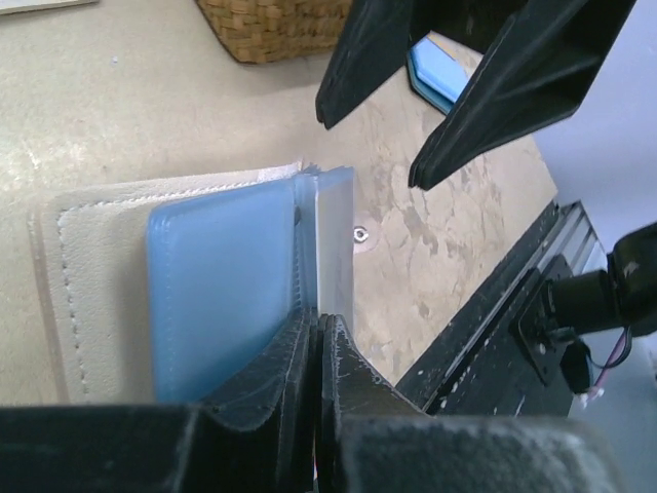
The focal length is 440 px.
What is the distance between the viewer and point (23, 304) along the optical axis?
0.554ft

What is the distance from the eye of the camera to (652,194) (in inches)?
24.93

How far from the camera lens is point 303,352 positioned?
103 mm

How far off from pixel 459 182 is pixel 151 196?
325 mm

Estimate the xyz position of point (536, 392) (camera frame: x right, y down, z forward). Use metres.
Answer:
(0.192, 0.135, 0.400)

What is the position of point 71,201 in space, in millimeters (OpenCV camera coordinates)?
(-108, -19, 188)

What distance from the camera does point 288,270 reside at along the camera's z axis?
129 millimetres

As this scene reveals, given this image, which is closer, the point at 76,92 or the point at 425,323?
the point at 76,92

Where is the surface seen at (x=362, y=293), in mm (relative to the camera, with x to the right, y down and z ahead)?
(23, 31, 297)

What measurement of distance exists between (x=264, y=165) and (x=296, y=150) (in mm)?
33

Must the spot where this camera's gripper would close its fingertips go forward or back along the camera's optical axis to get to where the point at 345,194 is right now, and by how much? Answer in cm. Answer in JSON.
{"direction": "forward", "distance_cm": 2.8}

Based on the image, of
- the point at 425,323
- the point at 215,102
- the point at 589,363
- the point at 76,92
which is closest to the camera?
the point at 76,92

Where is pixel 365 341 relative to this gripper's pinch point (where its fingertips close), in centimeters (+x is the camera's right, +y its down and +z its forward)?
(2.7, 3.6, 13.7)

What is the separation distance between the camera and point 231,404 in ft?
0.243

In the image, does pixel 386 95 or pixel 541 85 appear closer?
pixel 541 85

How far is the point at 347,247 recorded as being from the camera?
0.187 m

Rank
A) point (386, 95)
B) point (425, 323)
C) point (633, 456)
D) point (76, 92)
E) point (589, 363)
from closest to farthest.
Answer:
point (76, 92) → point (425, 323) → point (386, 95) → point (589, 363) → point (633, 456)

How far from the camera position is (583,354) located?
46.0 cm

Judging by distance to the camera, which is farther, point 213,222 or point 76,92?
point 76,92

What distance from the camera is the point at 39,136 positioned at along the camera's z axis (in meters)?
0.192

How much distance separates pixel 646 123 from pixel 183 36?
25.14 inches

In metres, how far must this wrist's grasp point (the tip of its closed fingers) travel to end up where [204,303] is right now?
0.057

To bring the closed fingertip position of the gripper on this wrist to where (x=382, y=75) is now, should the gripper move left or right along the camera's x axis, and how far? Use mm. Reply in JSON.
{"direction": "right", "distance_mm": 25}

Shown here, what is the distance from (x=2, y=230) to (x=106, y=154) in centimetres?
5.7

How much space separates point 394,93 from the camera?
0.413 metres

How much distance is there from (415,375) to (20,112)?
26.9cm

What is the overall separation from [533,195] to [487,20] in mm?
449
